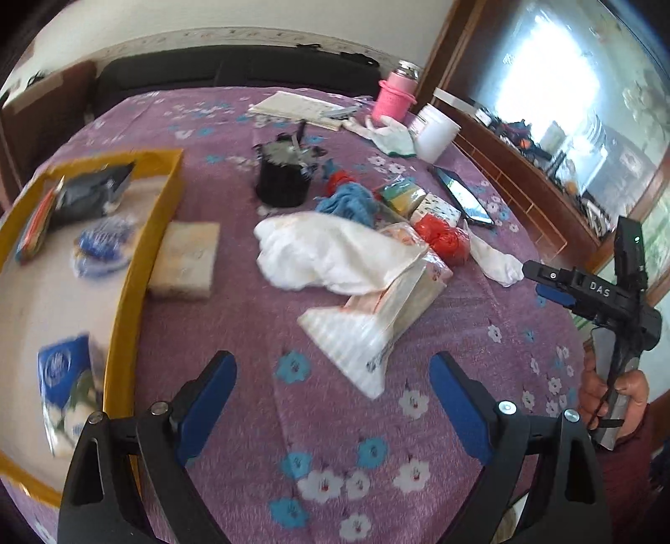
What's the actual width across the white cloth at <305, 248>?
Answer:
5.4 cm
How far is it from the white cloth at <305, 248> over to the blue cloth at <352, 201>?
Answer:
8.1 cm
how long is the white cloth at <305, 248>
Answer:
11.5 cm
